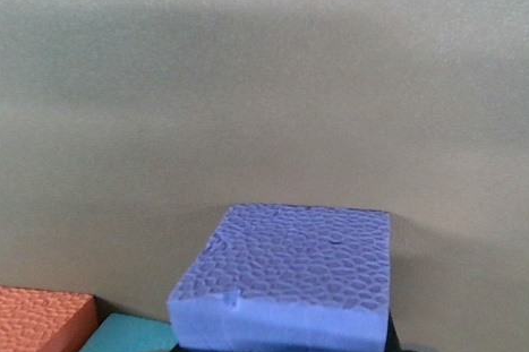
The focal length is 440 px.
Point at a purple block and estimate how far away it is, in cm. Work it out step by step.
Pixel: (280, 309)
Endpoints: (167, 307), (387, 320)
Apparent span = √((387 - 167)² + (320 - 307)²) = 220 px
Physical span ≈ 5.4 cm
Depth = focal length × physical span / apparent span = 440 × 5.4 / 220 = 10.8 cm
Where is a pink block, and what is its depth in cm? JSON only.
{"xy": [20, 332], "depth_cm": 16.9}
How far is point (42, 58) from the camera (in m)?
0.16
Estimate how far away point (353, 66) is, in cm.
14.5
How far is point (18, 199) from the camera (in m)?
0.18
